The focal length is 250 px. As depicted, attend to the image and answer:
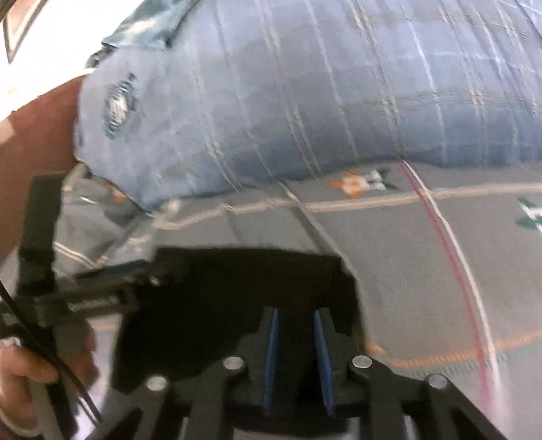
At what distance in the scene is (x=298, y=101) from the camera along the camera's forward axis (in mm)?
386

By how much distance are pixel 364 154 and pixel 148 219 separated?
46.3 centimetres

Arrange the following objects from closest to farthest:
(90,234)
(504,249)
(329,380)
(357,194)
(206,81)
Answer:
(329,380), (504,249), (357,194), (206,81), (90,234)

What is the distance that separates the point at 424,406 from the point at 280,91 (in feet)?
1.432

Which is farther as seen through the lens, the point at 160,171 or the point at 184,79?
the point at 160,171

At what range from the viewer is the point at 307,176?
445mm

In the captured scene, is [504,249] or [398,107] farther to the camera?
[398,107]

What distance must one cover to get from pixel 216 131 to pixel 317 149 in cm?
18.8

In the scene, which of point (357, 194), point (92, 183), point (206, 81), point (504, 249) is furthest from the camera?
point (92, 183)

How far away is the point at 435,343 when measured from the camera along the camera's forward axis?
0.141 meters

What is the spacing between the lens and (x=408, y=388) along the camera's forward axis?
0.184 ft

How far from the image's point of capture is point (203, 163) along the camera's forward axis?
1.564 feet

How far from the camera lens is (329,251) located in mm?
250

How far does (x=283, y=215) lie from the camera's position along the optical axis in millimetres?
332

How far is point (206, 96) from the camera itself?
1.407 feet

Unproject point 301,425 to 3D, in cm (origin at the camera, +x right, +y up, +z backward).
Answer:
(1.7, -13.3, -12.4)

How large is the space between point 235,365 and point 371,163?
40.0cm

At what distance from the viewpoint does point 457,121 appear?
30.7cm

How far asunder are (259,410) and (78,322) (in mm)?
146

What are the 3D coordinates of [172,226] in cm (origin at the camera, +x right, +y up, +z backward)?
(-17.6, -0.8, -42.9)

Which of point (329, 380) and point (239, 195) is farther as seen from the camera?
point (239, 195)

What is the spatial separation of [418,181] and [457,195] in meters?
0.062

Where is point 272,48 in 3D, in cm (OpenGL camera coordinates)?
(-0.4, 29.9, -36.6)
